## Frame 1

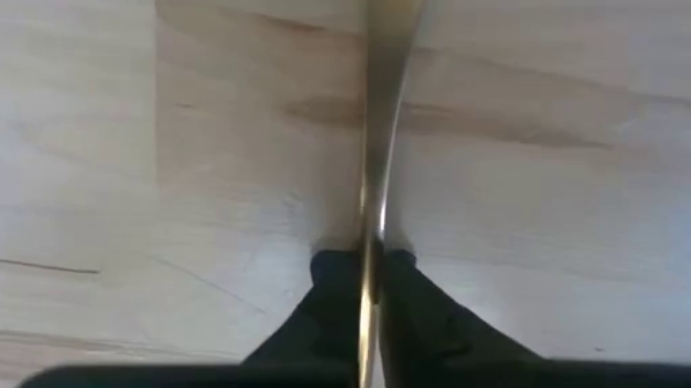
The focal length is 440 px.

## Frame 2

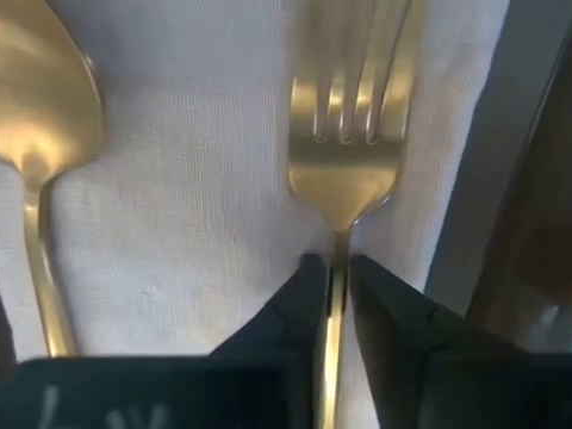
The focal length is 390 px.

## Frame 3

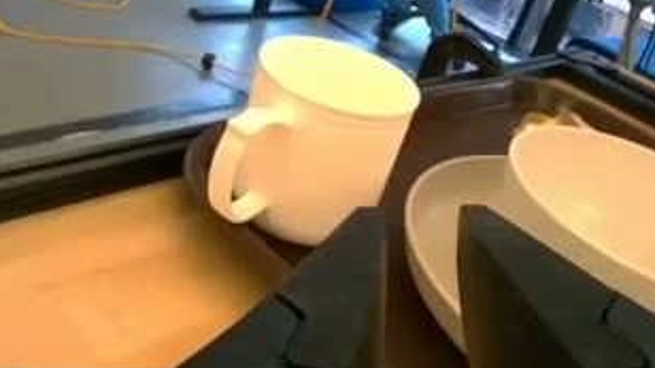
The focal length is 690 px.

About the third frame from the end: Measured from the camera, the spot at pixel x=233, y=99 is 7.3 centimeters away.
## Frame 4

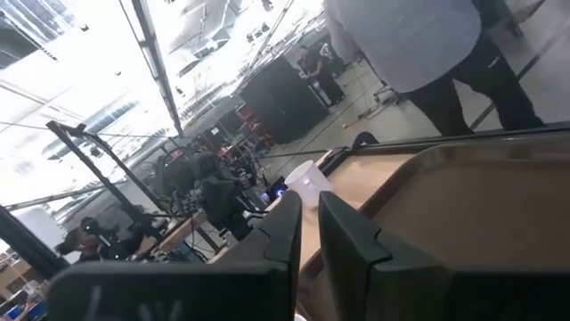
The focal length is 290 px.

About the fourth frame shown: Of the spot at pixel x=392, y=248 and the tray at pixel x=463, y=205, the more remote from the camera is the tray at pixel x=463, y=205.
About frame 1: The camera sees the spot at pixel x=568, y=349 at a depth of 11.3 centimeters.
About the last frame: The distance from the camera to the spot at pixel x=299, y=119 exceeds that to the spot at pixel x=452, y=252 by 441.6 centimeters.
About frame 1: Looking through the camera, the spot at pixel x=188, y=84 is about 7.5 centimeters away.
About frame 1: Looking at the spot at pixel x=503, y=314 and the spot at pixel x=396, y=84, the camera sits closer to the spot at pixel x=396, y=84.
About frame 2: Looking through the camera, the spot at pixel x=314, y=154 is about 8.8 centimeters away.
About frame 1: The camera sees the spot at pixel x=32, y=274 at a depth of 9.2 centimeters.
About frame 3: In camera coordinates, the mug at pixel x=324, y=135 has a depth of 32.4 centimeters.
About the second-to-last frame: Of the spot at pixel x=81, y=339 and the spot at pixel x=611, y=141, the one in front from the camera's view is the spot at pixel x=81, y=339.
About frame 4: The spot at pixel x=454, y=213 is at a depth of 38.2 centimeters.
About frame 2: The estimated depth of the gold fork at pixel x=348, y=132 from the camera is 8.6 centimeters.
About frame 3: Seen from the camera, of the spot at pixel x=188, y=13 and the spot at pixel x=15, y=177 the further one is the spot at pixel x=188, y=13.
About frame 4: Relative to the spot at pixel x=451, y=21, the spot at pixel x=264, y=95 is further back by 361.5 centimeters.
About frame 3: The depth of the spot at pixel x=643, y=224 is 39.9 centimeters.
